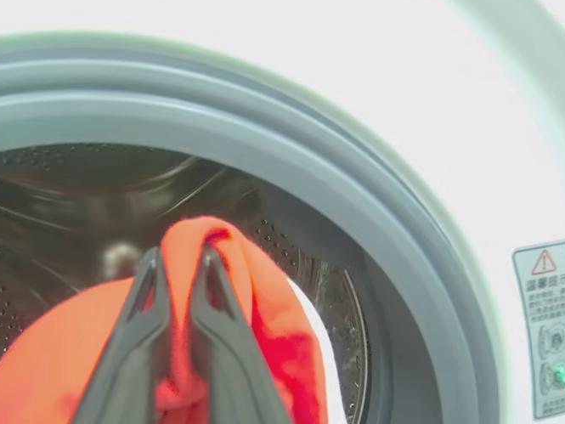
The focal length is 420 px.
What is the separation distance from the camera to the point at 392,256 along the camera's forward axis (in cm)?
15.8

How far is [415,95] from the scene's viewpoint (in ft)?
0.499

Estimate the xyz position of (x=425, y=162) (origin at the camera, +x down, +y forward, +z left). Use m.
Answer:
(-0.017, 0.158, -0.048)

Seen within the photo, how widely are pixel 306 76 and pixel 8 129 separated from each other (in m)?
0.095

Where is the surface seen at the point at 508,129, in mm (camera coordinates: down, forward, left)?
(-29, 165, -77)

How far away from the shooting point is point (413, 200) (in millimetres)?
159

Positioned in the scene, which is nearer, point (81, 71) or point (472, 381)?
point (81, 71)

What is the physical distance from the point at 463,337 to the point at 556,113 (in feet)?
0.283

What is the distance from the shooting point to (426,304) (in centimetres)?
16.6

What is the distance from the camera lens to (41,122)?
0.114 meters

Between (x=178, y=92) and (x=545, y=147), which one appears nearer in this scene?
(x=178, y=92)

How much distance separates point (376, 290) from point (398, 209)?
0.033 m

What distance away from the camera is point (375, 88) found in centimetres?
14.7

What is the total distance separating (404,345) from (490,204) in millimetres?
62

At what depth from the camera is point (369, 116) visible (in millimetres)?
147

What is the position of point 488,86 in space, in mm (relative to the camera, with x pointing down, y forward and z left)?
(-43, 160, -69)

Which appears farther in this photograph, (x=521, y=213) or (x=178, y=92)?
(x=521, y=213)

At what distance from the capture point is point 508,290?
18.0cm

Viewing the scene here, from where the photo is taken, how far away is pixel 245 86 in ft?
0.431

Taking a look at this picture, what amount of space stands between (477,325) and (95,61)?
17.0cm

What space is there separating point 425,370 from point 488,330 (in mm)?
30
